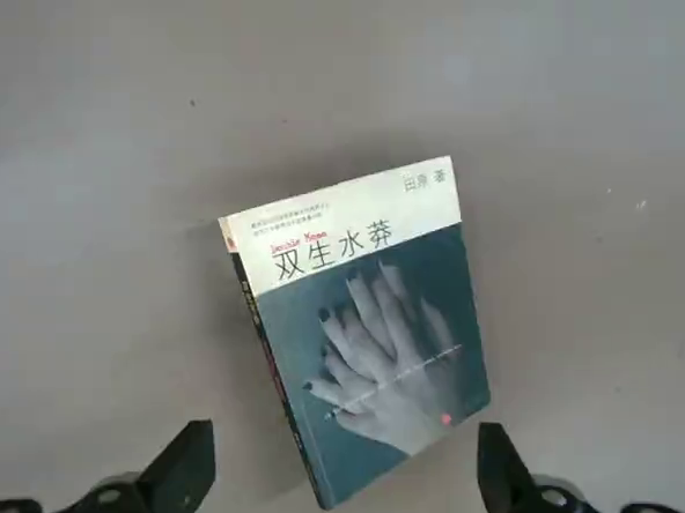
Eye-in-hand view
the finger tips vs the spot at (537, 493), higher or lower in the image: Higher.
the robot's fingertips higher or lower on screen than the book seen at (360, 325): Lower.
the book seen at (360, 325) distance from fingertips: 156 mm.
